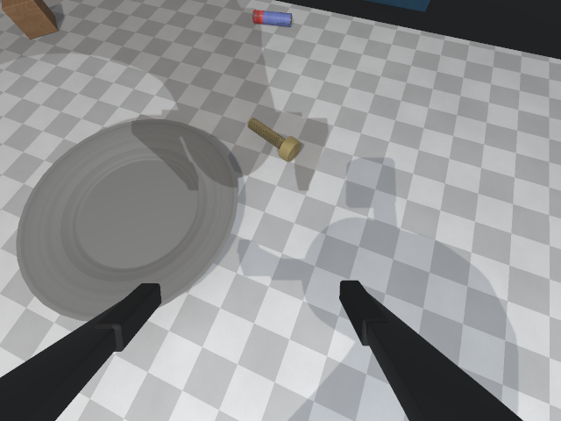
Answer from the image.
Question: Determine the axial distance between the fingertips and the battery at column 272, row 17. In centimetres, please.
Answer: Approximately 25.4 cm.

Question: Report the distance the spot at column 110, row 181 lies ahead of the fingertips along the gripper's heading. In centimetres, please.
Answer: Approximately 14.3 cm.

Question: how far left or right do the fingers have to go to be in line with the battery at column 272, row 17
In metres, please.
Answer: Right by 0.010 m.

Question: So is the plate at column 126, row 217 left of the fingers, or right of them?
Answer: Left.

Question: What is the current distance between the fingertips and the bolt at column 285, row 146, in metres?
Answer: Approximately 0.153 m.

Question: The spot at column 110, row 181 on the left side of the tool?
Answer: Yep.

